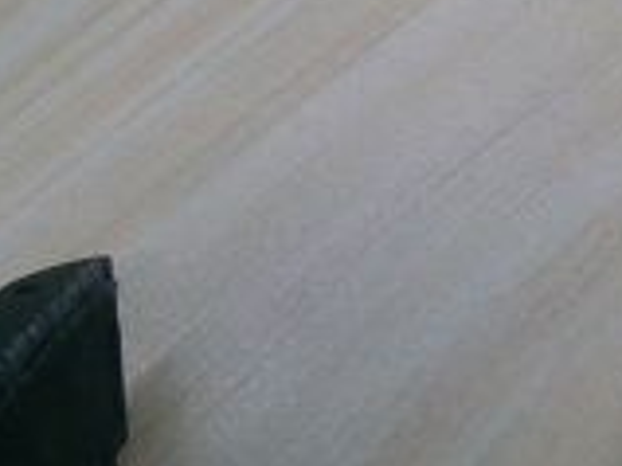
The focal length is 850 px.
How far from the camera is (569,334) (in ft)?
0.370

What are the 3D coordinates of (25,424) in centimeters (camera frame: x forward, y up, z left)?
(7.3, -1.6, 2.4)

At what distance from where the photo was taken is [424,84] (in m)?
0.134

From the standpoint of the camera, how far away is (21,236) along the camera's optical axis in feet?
0.413

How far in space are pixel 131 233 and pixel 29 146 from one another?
0.076 ft

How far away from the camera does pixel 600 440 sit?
0.347 ft

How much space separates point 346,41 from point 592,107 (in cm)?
4.1

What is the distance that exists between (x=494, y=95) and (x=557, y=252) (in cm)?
2.9

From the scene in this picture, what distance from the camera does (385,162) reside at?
0.419ft

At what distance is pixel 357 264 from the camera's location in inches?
4.72

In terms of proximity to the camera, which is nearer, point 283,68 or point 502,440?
point 502,440

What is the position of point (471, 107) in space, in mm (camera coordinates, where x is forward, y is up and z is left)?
(131, 19, -25)

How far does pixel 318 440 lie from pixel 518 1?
0.263 ft

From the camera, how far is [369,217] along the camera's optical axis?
123mm

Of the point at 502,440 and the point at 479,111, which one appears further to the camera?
the point at 479,111

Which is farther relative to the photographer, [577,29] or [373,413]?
[577,29]

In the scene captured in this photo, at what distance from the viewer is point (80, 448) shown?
0.083 metres

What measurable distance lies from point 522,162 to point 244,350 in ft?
0.163

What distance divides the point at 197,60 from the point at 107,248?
0.035 metres

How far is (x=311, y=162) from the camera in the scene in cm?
12.9

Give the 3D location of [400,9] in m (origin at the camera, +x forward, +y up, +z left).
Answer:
(0.142, 0.037, -0.015)
